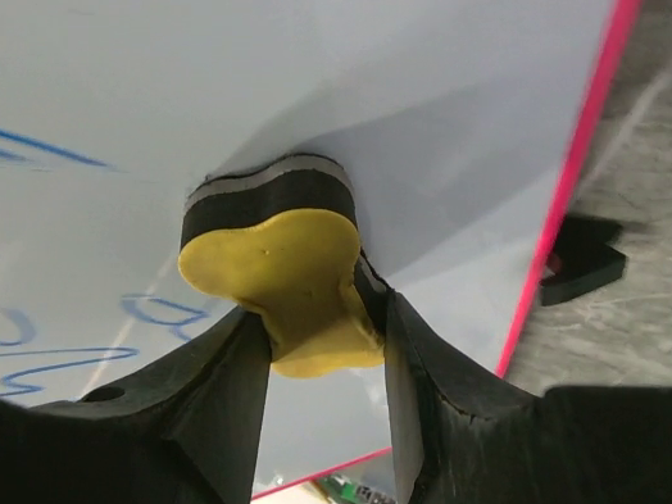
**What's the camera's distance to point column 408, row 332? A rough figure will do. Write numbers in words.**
Ten centimetres

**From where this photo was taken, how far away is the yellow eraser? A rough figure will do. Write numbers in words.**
Eleven centimetres

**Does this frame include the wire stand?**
No

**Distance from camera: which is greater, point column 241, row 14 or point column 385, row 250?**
Point column 385, row 250

